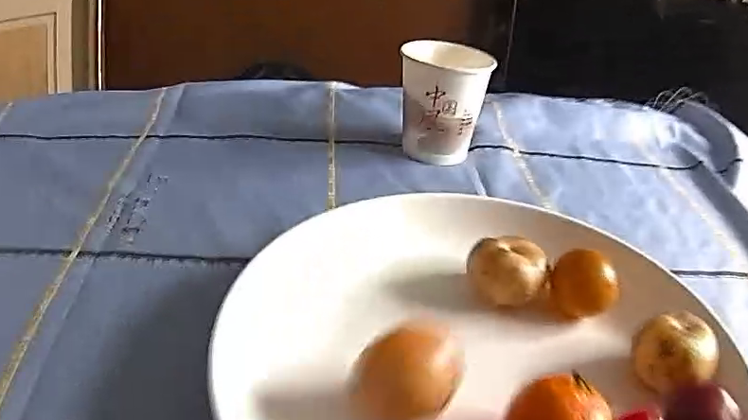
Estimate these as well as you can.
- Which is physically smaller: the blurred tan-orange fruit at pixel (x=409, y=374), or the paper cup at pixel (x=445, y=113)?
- the blurred tan-orange fruit
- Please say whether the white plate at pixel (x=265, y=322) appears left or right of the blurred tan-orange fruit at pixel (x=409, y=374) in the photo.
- left
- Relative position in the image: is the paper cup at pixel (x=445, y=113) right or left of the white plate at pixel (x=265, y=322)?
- right
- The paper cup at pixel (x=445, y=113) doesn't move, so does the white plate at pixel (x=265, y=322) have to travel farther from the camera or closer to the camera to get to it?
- farther
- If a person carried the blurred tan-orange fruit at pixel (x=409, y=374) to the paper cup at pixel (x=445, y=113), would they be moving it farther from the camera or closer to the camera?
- farther
